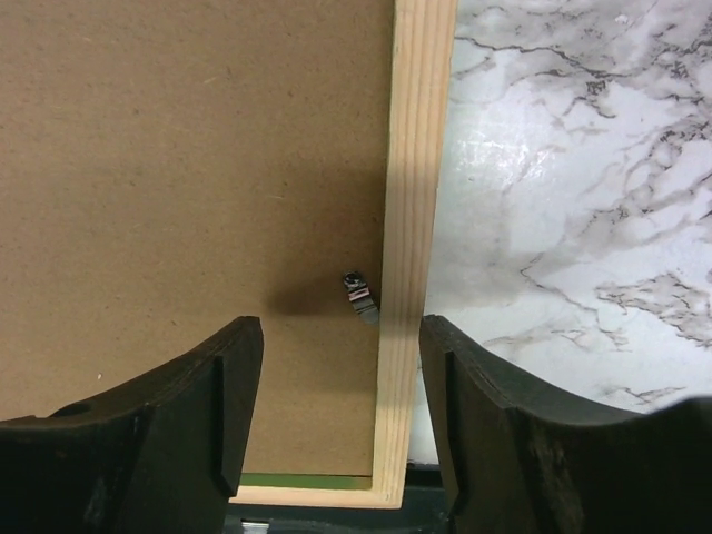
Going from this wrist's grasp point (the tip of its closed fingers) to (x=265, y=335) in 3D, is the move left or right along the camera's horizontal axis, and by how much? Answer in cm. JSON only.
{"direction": "left", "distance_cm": 3.1}

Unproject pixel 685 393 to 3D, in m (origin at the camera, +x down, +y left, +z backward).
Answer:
(0.056, -0.148, -0.195)

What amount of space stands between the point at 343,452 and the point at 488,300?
10.1 cm

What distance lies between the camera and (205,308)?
0.167 meters

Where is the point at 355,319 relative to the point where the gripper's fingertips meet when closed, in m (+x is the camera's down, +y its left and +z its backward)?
(0.000, -0.005, -0.020)

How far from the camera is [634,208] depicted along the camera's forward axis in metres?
0.151

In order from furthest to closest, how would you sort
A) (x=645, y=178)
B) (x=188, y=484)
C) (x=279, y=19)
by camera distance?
1. (x=645, y=178)
2. (x=279, y=19)
3. (x=188, y=484)

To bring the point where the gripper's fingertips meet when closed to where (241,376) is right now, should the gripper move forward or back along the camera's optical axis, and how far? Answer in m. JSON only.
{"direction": "back", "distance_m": 0.027}

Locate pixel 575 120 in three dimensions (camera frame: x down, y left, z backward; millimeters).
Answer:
(-47, -68, -136)

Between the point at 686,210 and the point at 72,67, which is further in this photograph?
the point at 686,210

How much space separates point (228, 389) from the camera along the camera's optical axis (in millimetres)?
110

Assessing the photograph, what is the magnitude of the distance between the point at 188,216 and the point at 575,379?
174mm

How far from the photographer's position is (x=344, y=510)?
0.246 m

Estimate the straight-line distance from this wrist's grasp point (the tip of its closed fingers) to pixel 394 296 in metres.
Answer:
0.022

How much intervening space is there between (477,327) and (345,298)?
58mm

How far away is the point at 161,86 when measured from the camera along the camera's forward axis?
0.424 ft

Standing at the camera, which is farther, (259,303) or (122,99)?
(259,303)

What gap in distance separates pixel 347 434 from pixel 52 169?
0.156 meters

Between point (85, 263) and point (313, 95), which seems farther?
point (85, 263)

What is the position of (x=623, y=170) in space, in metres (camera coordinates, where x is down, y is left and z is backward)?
(-0.033, -0.088, -0.144)

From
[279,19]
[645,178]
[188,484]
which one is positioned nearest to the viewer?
[188,484]

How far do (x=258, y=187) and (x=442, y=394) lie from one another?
0.086m

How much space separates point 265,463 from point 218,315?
8.8cm

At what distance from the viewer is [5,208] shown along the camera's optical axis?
0.149 m

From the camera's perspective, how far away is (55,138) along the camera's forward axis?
137 millimetres

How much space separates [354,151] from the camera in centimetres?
13.8

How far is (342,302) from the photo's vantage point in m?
0.165
